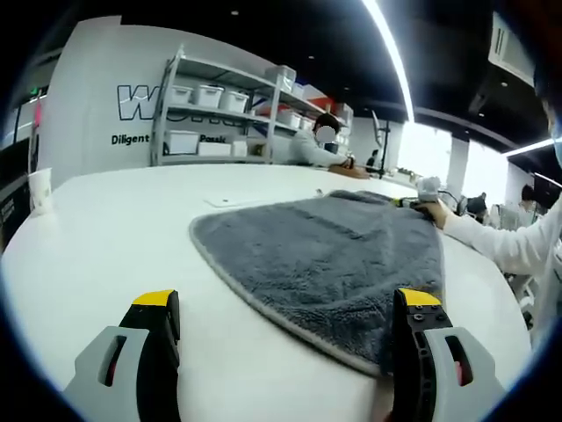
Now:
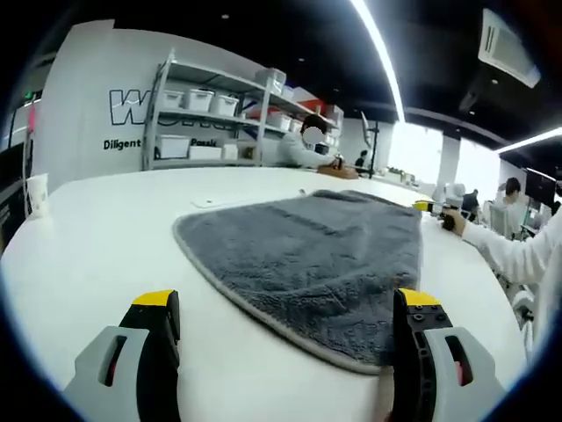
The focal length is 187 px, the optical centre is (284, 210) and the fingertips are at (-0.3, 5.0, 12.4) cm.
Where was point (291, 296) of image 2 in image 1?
[336, 311]
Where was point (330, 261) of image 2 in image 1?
[363, 269]
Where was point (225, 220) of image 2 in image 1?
[244, 220]
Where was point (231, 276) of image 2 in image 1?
[262, 288]
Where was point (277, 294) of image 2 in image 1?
[318, 309]
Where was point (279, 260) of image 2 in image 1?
[311, 268]
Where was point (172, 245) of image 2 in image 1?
[189, 249]
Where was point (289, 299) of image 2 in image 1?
[333, 314]
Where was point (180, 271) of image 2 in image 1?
[199, 277]
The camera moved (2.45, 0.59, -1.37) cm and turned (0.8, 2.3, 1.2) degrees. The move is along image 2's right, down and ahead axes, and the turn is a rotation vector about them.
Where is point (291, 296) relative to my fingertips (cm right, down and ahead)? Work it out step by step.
Match in image 1: (336, 311)
Lens distortion: too large to triangulate
Estimated depth ≈ 13.6 cm
Right of the camera ≈ 0.6 cm
Down from the camera ≈ 6.8 cm
Offset = (right, down, depth) - fingertips = (0.6, 6.8, 13.6) - (-0.3, 5.0, 12.4) = (0.9, 1.8, 1.2) cm
If I closed now, would that point be between the fingertips? maybe
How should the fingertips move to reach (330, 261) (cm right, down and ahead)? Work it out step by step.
Match in image 1: (363, 269)
Lens distortion: too large to triangulate
Estimated depth ≈ 20.2 cm
Right of the camera ≈ 5.2 cm
Down from the camera ≈ 5.8 cm
Offset = (right, down, depth) - fingertips = (5.2, 5.8, 20.2) - (-0.3, 5.0, 12.4) = (5.5, 0.8, 7.8) cm
If I closed now, would that point be between the fingertips? no
